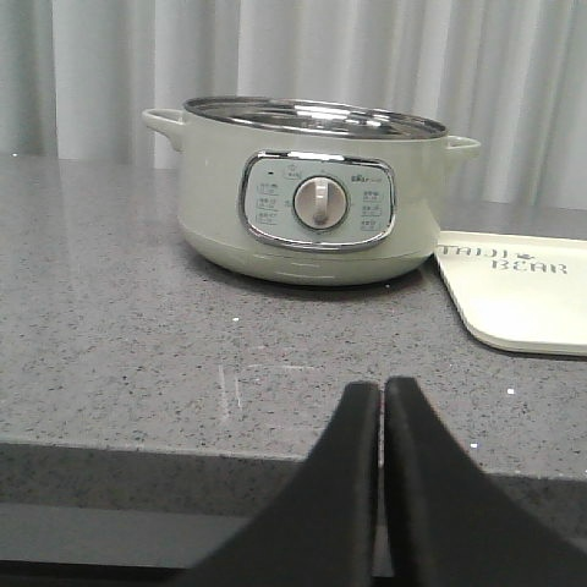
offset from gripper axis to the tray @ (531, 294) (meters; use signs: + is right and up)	(0.140, -0.144)
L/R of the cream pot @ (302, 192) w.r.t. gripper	left
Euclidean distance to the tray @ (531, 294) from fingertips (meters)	0.431
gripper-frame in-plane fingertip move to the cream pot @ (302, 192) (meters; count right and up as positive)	(-0.049, -0.039)
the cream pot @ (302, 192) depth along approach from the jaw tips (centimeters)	32.9
